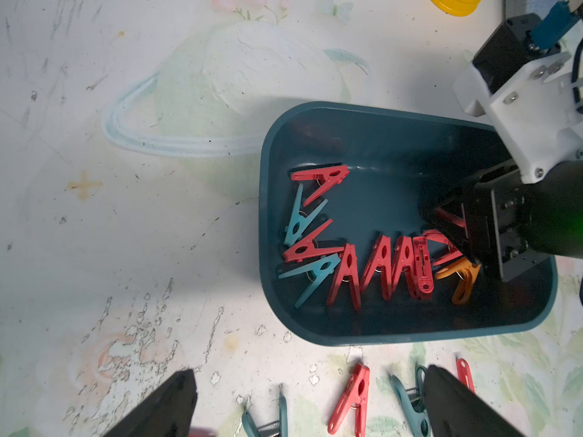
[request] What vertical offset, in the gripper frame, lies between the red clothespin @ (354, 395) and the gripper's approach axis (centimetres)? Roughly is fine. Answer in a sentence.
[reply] On the wrist cam picture, the red clothespin @ (354, 395) is away from where the fingers aim, vertically, by 12 centimetres down.
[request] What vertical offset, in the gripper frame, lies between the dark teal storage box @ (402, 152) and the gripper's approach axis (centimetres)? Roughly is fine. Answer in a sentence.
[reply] On the wrist cam picture, the dark teal storage box is away from where the fingers aim, vertically, by 4 centimetres up.
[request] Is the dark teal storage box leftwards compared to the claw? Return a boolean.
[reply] False
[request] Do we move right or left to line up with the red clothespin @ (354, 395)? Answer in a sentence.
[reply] Measured against the claw, the red clothespin @ (354, 395) lies right.
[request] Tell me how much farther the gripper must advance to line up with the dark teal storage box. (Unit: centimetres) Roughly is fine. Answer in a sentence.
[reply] The axial distance from the jaws to the dark teal storage box is 18 centimetres.
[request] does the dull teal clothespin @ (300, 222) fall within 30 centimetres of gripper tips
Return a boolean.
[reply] True
